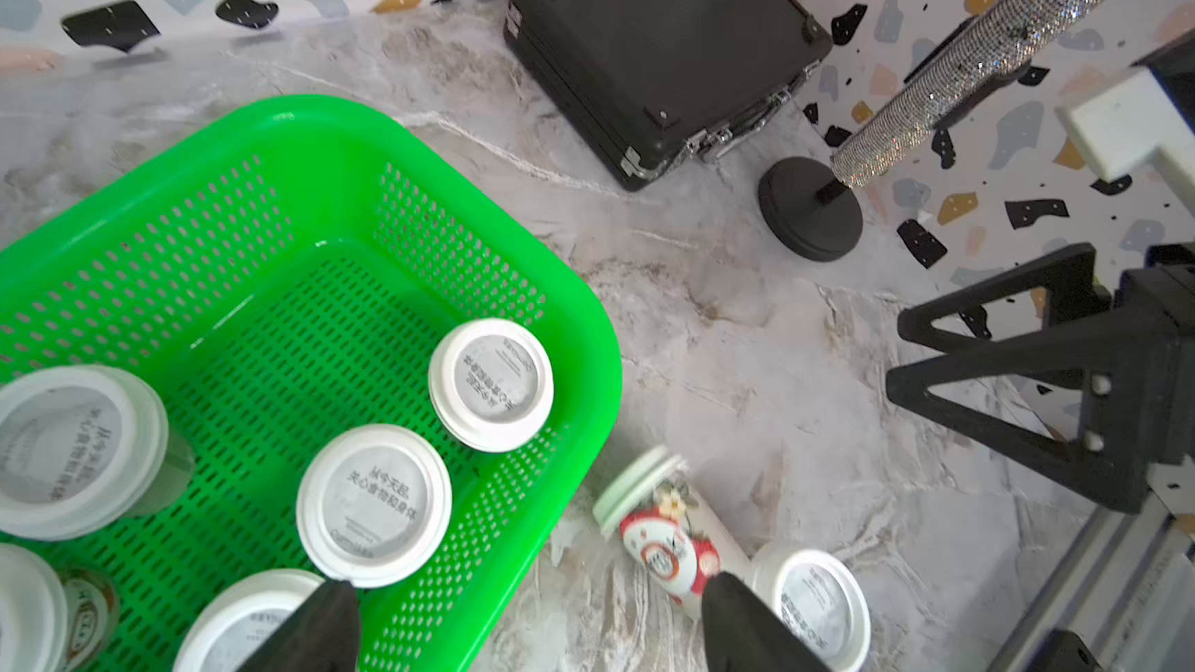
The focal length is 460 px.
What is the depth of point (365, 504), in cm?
22.7
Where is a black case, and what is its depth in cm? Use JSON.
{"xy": [658, 34], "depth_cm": 42.5}
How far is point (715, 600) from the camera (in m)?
0.088
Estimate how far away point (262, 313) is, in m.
0.314
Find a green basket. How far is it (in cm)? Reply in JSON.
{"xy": [268, 272], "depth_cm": 31.8}
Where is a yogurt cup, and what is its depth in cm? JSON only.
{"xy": [71, 455], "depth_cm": 20.6}
